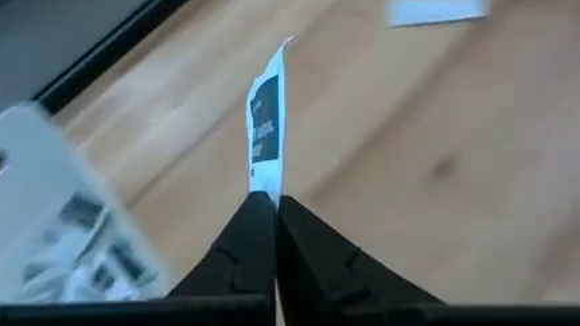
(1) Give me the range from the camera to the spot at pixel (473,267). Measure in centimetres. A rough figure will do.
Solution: 23 centimetres
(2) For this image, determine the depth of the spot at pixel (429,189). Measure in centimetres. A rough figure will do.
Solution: 26 centimetres
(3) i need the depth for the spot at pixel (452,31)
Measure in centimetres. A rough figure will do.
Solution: 31 centimetres
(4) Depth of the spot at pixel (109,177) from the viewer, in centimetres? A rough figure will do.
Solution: 31 centimetres
